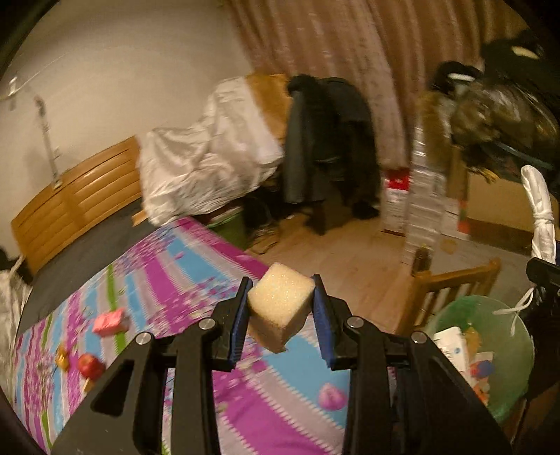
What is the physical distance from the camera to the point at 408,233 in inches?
38.85

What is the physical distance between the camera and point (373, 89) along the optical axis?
910mm

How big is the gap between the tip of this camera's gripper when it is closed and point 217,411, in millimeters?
282

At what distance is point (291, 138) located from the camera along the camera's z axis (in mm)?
1074

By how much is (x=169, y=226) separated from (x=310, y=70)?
1.463m

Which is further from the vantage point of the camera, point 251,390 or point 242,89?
point 242,89

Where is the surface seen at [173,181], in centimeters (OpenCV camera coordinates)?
(-64.5, -29.6, 113.9)

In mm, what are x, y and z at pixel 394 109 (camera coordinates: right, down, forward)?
(610, -669, 916)

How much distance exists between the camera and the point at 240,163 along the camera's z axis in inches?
50.55

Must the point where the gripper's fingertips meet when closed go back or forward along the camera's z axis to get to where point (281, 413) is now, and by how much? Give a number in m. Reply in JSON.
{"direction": "forward", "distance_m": 0.093}

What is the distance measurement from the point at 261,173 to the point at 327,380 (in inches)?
49.45

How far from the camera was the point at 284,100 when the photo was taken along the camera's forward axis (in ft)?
4.540

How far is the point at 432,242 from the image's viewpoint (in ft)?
2.900

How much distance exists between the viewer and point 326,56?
1126 millimetres

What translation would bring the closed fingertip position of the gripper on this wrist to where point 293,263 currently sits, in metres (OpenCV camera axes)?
(0.070, 0.159, 1.175)

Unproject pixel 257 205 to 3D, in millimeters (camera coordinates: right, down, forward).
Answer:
(-179, -181, 1505)

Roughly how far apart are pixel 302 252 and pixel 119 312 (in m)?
1.111

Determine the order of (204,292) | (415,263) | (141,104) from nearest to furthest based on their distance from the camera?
(204,292) < (415,263) < (141,104)

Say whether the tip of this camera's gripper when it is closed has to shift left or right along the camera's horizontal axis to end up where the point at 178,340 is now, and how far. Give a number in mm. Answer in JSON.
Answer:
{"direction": "left", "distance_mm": 37}

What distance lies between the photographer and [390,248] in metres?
1.223

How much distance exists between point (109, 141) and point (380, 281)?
2.201 m

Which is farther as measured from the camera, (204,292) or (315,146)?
(315,146)

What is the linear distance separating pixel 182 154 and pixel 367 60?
1.267 m

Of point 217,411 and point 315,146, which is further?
point 315,146

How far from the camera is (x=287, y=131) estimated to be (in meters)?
1.080

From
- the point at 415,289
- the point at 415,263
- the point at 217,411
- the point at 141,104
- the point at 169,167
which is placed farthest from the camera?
the point at 141,104

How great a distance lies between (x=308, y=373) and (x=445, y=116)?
1005mm
